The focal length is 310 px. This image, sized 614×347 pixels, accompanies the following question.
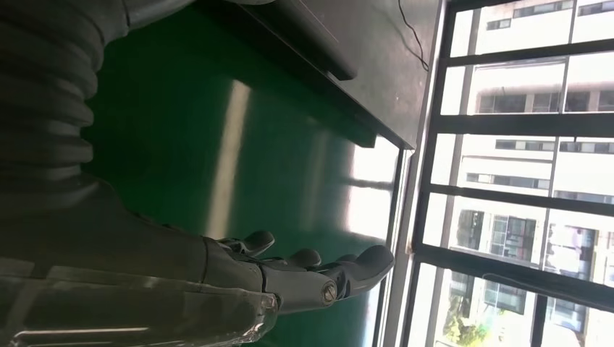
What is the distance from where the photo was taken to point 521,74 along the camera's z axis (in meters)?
2.28

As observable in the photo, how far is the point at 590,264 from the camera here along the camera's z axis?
1970mm

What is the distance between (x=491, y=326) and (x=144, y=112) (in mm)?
2713

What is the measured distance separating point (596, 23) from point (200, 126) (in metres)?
2.86

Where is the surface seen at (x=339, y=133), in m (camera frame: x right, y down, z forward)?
(0.064, -0.085, 0.599)

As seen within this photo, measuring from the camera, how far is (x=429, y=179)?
2.51 metres

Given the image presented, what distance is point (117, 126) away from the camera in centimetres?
29.4

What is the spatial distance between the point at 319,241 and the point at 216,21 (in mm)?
405

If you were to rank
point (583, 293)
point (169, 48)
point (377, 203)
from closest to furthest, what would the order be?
point (169, 48)
point (377, 203)
point (583, 293)

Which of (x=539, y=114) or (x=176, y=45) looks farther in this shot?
(x=539, y=114)

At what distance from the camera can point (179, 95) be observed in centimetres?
33.9

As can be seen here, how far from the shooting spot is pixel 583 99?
2.09 metres

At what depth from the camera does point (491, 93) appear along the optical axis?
2.36 metres

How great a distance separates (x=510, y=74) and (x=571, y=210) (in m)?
1.06

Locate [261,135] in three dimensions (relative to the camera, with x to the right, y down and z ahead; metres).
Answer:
(-0.063, -0.060, 0.444)

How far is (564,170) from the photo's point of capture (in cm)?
209.9

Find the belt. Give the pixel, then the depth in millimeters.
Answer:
(188,144), 355 millimeters

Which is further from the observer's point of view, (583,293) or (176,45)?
(583,293)
